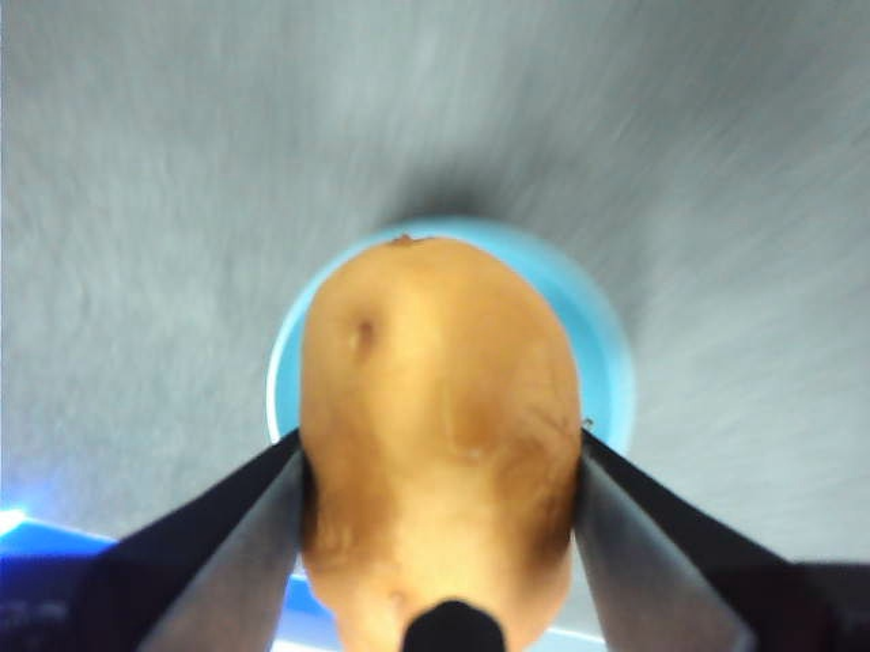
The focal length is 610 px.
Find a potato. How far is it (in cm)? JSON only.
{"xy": [439, 420], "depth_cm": 9.4}
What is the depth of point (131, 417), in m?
0.256
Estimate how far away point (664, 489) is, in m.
0.104
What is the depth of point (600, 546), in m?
0.110
